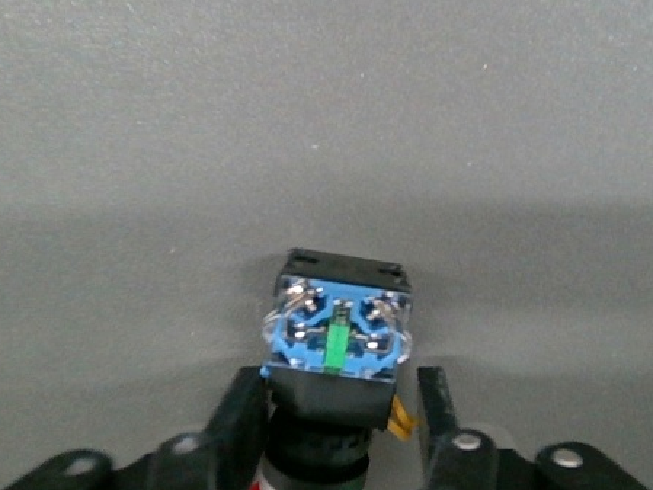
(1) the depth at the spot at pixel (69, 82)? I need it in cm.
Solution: I'd estimate 15.9 cm.
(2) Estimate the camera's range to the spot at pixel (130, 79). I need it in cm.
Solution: Somewhere near 15.8 cm.
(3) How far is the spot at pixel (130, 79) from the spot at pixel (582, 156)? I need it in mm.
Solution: Roughly 130 mm in a straight line.
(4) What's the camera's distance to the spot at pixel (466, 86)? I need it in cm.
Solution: The depth is 15.4 cm.
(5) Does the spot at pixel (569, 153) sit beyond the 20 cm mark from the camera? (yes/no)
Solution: No.
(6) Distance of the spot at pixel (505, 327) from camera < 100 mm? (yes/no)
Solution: No.
